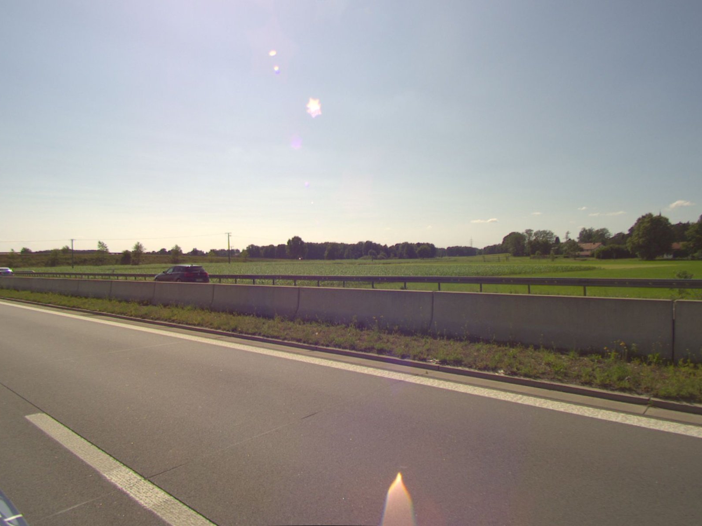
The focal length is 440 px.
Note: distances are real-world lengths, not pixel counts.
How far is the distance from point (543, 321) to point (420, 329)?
2067mm

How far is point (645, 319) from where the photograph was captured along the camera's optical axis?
622 cm

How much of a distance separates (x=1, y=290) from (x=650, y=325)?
108 feet

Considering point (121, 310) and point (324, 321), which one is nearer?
point (324, 321)

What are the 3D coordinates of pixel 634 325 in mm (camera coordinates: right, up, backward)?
(3889, -843, -6275)

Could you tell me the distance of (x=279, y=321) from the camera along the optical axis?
10051mm

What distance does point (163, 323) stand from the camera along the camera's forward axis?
37.9 ft

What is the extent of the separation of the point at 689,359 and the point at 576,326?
4.37ft

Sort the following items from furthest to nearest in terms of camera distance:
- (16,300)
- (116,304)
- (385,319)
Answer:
(16,300)
(116,304)
(385,319)

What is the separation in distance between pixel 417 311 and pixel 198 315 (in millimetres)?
6364

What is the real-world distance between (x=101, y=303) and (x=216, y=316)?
7.26 metres

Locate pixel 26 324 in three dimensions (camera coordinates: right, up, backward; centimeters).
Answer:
(-872, -161, -1124)

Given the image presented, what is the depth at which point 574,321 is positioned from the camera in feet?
22.1

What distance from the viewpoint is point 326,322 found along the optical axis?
371 inches

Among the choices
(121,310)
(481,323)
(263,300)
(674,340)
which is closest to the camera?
(674,340)

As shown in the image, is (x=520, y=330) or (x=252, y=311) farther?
(x=252, y=311)

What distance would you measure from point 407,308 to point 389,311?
0.42 meters

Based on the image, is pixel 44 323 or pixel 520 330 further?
pixel 44 323

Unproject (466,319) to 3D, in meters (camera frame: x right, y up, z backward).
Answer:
(2.00, -0.96, -7.79)

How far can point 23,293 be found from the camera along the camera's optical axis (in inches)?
900

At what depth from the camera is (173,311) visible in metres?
12.5

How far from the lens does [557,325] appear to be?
22.5 ft

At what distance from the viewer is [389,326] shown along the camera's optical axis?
27.7 feet
